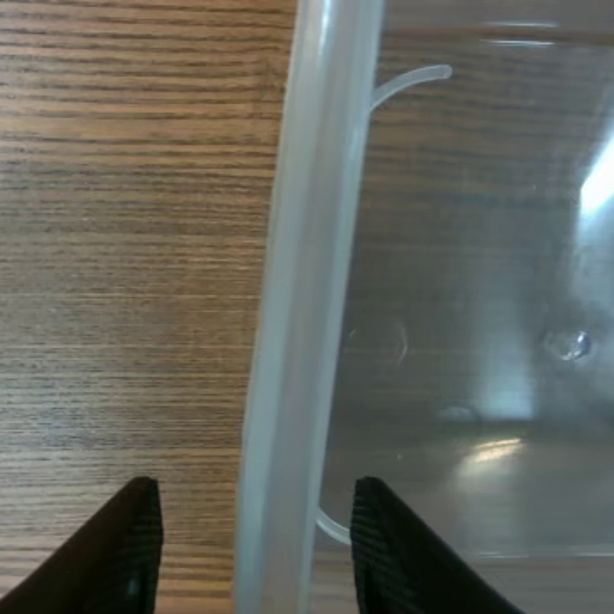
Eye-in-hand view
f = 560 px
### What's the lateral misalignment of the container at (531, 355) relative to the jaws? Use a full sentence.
The off-center distance of the container from the gripper centerline is 8.0 cm to the right.

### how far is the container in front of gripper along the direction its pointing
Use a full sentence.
The fingertips would draw even with the container after a forward move of 7.0 cm.

